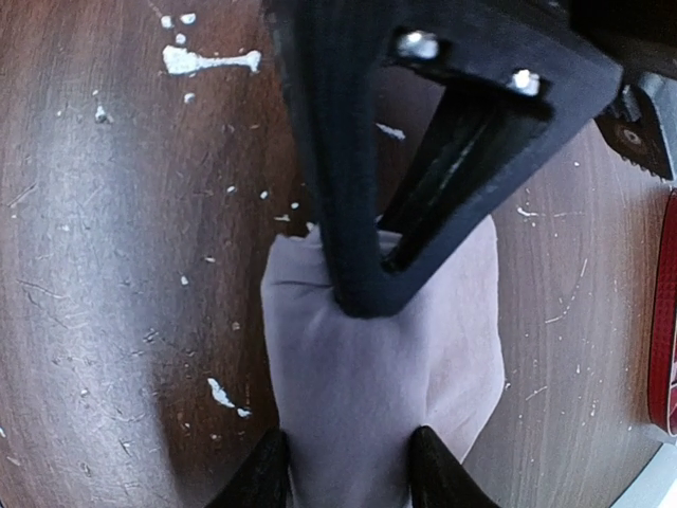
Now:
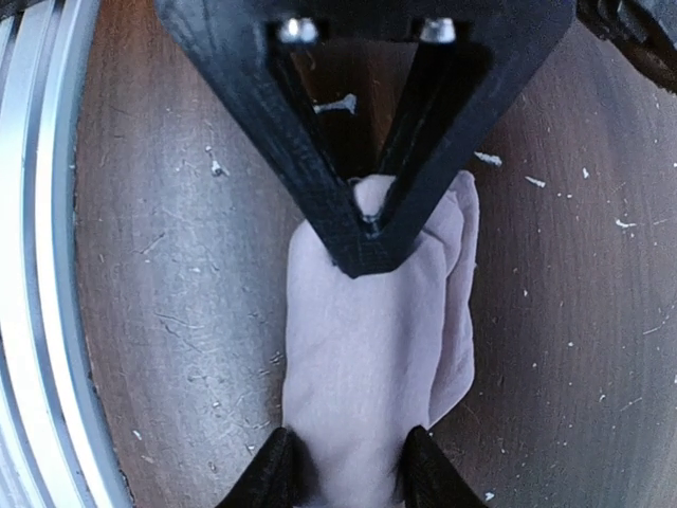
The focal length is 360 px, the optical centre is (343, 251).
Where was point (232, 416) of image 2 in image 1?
[102, 406]
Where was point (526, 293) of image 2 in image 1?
hidden
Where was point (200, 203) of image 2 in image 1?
[78, 152]
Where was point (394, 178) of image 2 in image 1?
moved
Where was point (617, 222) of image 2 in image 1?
[519, 210]
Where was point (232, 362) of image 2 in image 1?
[100, 340]
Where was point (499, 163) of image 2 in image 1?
[402, 137]
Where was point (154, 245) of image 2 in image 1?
[23, 197]
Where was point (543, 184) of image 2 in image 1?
hidden
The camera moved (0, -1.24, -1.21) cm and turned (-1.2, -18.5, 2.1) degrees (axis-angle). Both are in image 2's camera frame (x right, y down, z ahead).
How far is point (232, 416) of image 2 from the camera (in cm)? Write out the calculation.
Same point in image 1: (102, 406)
Lens distortion: too large to triangulate
Estimated depth ≈ 11.5 cm
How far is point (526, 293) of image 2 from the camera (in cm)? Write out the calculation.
Same point in image 1: hidden, so can't triangulate
Estimated depth ≈ 12.4 cm
